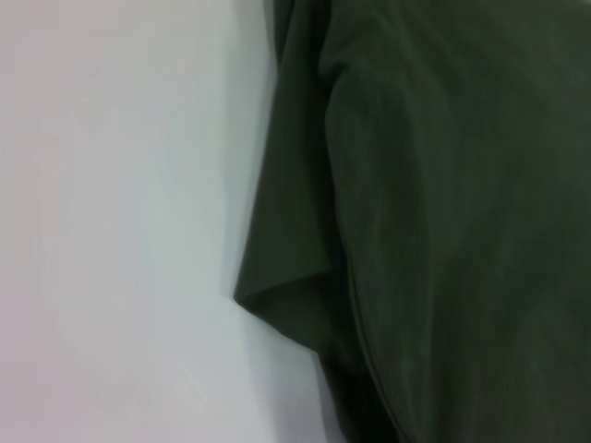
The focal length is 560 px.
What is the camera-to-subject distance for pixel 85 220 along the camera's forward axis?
18.1 cm

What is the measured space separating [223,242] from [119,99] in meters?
0.06

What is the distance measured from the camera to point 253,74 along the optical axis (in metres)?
0.22

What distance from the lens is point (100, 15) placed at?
20.2 centimetres

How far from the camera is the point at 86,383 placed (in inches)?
6.64

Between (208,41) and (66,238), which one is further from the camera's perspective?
(208,41)

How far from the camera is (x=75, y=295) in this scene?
0.17 m

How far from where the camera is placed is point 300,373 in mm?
195

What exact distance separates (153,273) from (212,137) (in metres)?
0.06

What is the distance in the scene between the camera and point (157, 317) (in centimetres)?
18.1

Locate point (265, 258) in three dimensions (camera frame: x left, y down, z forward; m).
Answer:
(0.008, 0.012, 0.196)

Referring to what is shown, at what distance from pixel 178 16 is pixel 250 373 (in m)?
0.13

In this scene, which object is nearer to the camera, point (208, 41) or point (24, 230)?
point (24, 230)

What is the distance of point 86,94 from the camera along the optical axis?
192 millimetres

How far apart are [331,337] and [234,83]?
0.10 meters

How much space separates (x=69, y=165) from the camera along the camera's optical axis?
0.18 meters

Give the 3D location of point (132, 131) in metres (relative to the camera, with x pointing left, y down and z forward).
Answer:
(0.054, -0.032, 0.194)

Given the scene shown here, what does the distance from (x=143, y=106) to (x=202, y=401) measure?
102mm

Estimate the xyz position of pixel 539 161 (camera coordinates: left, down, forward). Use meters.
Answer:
(-0.113, -0.029, 0.255)

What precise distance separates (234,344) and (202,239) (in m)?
0.04
